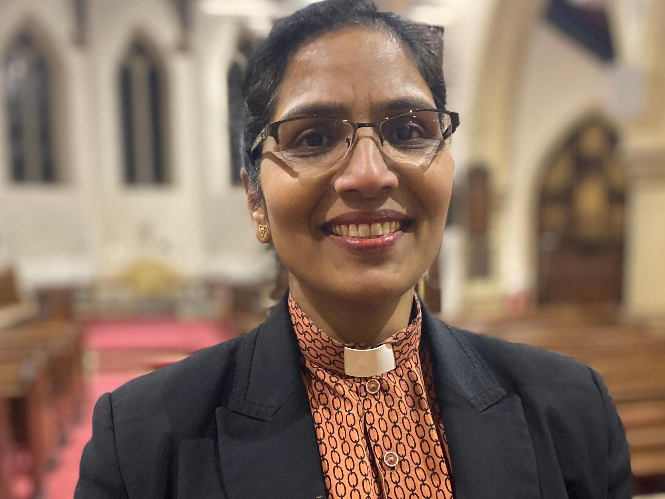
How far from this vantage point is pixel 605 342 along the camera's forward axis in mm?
4009

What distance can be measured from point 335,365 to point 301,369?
6cm

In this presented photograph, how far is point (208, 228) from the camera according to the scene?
14.1m

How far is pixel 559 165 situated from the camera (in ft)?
38.5

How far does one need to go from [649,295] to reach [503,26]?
4.56m

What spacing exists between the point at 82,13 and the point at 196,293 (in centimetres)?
731

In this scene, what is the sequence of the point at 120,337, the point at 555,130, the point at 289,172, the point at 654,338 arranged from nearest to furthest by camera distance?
the point at 289,172 → the point at 654,338 → the point at 120,337 → the point at 555,130

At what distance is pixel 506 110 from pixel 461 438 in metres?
8.52

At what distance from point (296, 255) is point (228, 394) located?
286 millimetres

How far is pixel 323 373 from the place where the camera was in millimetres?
953

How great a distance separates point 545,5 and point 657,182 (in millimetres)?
5768

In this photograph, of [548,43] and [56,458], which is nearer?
[56,458]

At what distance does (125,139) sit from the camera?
14.3m

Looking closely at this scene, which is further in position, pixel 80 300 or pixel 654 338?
pixel 80 300

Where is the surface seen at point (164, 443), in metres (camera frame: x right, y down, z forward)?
(-0.27, 0.31, 0.90)

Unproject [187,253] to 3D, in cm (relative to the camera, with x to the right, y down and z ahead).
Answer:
(-359, 10, 1403)

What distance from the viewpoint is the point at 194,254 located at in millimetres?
14087

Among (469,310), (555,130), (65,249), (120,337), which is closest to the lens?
(469,310)

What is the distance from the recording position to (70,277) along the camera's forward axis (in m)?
13.2

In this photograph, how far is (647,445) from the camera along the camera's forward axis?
2182 millimetres

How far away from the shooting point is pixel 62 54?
43.6 feet

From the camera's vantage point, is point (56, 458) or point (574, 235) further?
point (574, 235)

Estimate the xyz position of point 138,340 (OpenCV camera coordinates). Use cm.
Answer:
(-309, 145, 908)
